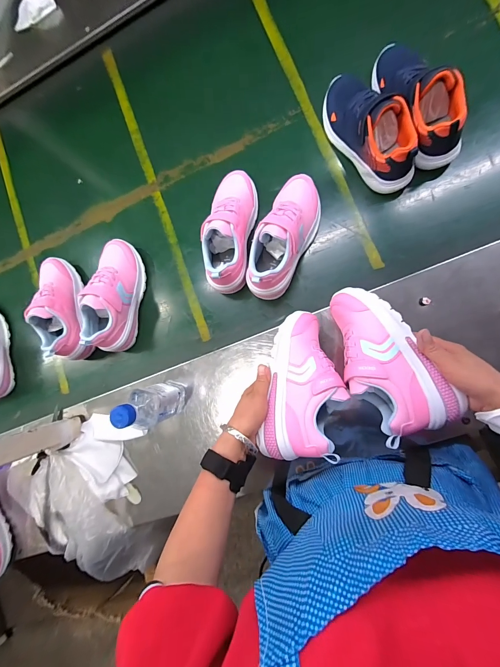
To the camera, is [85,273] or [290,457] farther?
[85,273]

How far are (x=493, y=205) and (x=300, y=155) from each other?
348 mm

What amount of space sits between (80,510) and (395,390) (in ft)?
1.934

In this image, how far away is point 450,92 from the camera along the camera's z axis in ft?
1.460

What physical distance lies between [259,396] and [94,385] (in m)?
0.434

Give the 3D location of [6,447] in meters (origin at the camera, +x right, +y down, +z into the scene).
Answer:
(-0.378, 0.176, 0.446)

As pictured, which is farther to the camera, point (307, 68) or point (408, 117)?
point (307, 68)

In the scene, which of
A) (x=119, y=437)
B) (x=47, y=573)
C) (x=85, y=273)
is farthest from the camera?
(x=47, y=573)

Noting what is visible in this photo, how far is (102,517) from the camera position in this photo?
21.49 inches

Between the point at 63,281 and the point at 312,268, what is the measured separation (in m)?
0.510

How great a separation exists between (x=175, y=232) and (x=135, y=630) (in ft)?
1.939

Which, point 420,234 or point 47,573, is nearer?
point 420,234

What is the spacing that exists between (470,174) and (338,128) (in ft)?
0.796

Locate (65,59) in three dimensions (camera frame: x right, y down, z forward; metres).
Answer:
(-0.396, -0.588, 0.617)

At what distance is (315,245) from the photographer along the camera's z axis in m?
0.546

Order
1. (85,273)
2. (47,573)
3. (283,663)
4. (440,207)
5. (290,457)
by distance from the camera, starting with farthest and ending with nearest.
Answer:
1. (47,573)
2. (85,273)
3. (440,207)
4. (290,457)
5. (283,663)

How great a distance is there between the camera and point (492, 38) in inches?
19.32

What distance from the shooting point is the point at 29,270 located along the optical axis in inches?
26.55

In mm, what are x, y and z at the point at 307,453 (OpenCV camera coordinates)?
(75, 156, 374)

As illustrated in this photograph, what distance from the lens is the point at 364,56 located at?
0.550 metres

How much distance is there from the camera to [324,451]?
1.197ft

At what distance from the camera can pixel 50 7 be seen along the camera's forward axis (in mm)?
647

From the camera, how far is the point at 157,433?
0.564 meters
